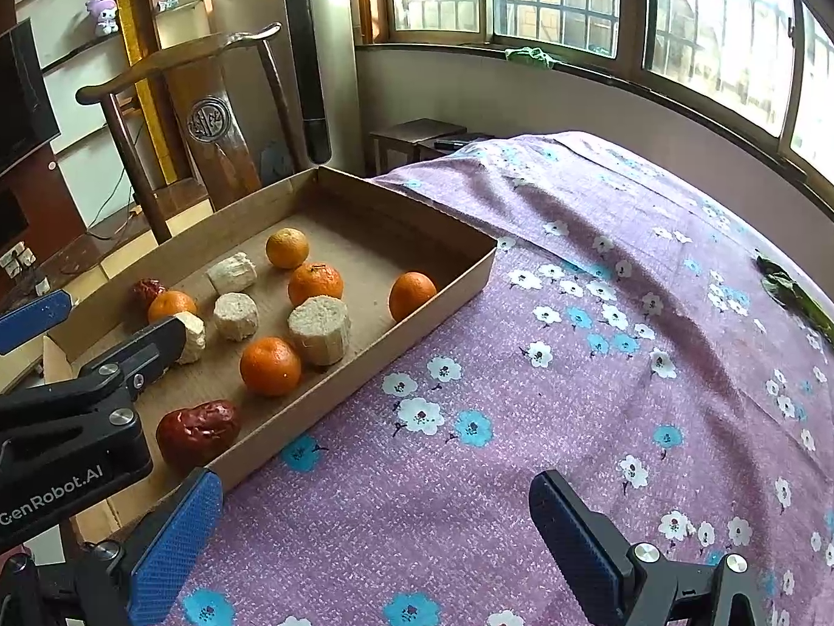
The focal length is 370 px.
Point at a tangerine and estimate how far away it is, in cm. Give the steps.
Location: (270, 367)
Endpoints: (239, 366), (301, 366)
Size in the image = 301 - 239 = 62 px
Actual size ≈ 3.4 cm
Distance = focal length * actual size / size in the image = 370 * 3.4 / 62 = 20.3 cm
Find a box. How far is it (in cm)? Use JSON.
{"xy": [361, 227], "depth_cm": 31.1}
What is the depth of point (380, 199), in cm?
29.6
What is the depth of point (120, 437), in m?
0.077
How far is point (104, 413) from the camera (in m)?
0.080
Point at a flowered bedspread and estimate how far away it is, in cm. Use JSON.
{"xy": [379, 581], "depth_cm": 15.1}
